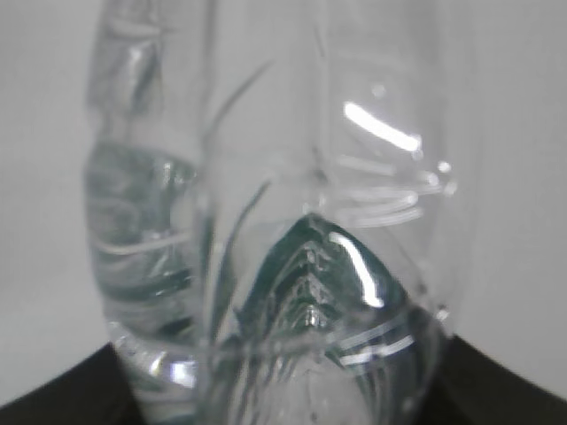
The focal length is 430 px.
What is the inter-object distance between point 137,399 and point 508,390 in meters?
0.057

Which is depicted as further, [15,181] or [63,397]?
[15,181]

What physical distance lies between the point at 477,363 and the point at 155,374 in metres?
0.057

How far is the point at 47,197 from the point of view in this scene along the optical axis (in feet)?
0.827

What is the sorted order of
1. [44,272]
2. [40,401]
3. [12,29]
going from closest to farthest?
[40,401]
[12,29]
[44,272]

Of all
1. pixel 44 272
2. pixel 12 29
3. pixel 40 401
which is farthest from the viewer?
pixel 44 272

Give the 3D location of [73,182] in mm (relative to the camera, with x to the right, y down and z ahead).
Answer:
(-130, -9, 267)

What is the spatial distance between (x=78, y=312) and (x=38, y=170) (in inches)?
4.01

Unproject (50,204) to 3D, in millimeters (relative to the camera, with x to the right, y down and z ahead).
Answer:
(-137, 4, 255)

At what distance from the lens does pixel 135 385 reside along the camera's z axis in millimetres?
70

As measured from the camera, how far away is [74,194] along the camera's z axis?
270 millimetres

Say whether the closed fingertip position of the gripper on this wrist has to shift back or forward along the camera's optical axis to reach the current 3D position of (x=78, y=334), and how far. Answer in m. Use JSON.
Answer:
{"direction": "forward", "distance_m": 0.171}

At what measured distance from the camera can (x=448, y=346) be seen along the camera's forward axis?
82 mm

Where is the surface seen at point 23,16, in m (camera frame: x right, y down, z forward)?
(-0.133, -0.091, 0.221)

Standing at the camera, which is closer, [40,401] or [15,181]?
[40,401]

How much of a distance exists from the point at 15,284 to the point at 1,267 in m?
0.015

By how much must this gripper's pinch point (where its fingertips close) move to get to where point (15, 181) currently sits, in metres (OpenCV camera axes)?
(-0.141, -0.033, 0.110)

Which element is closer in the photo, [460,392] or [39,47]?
[460,392]

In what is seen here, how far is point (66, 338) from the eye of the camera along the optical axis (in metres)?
0.282

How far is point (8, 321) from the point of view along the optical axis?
237 mm

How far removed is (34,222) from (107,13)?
0.136 metres

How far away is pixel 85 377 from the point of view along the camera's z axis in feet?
0.234

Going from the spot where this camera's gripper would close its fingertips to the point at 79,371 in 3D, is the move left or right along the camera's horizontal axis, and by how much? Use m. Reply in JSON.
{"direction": "left", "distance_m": 0.033}

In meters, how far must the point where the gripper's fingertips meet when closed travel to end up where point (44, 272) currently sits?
0.196

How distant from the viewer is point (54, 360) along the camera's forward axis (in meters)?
0.273

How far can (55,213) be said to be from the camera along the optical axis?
0.850 ft

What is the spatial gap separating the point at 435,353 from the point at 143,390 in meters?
0.051
